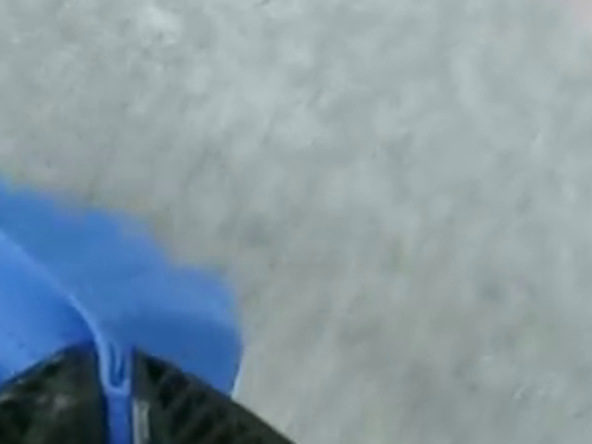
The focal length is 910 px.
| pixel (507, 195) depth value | 377 mm. |
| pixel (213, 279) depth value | 323 mm. |
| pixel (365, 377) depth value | 345 mm. |
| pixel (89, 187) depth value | 307 mm. |
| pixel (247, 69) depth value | 335 mm. |
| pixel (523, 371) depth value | 373 mm. |
